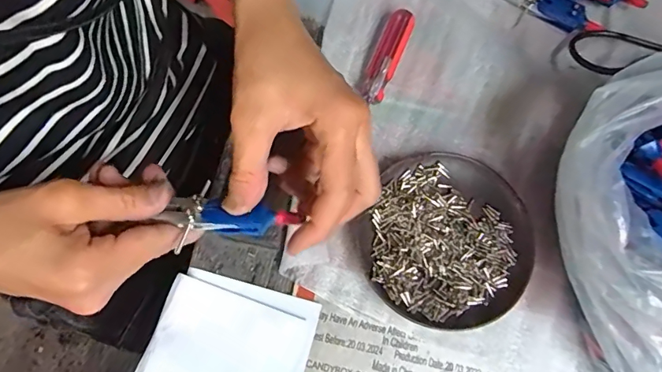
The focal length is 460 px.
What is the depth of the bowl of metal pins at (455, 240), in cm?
31.3
